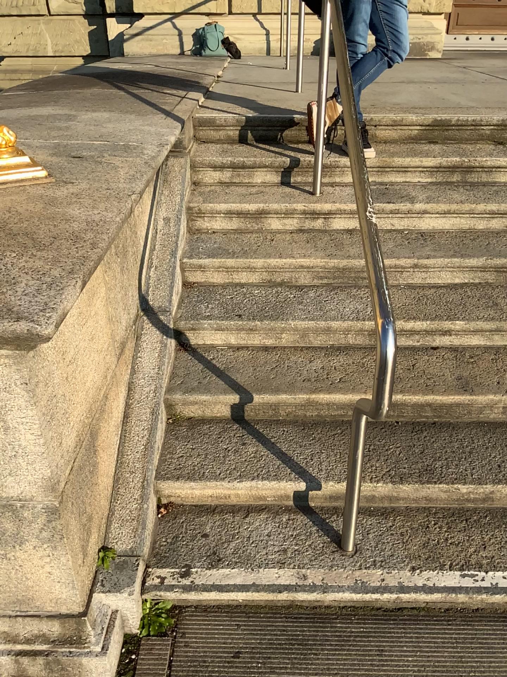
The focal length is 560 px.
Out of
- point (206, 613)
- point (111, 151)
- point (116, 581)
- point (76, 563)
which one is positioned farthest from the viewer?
point (111, 151)

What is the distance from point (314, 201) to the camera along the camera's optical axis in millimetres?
2775

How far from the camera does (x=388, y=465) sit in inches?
74.9

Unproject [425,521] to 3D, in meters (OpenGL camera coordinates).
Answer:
(0.58, -0.64, -1.88)

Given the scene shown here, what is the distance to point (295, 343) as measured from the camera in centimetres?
225

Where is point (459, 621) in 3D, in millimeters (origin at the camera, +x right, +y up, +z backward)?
(623, -872, -1682)

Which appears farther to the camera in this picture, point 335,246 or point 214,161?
point 214,161

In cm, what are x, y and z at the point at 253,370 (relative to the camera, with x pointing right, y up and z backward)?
(0, -15, -220)

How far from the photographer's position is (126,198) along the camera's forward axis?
161cm

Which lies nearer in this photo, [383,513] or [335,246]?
[383,513]

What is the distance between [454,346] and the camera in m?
2.23

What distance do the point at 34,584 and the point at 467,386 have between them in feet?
5.34

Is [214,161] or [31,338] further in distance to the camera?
[214,161]

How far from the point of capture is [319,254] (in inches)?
100

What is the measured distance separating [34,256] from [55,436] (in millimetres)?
401

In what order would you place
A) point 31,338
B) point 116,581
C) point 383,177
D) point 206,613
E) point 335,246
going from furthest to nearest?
point 383,177
point 335,246
point 206,613
point 116,581
point 31,338

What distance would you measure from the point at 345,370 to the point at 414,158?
1.39 meters

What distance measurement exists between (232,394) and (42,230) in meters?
0.99

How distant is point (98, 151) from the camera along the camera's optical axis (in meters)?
2.04

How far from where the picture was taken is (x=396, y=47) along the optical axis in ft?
8.30

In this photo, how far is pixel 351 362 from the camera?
2.22 meters

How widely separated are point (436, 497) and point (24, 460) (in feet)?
4.33

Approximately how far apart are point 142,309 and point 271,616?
3.68ft
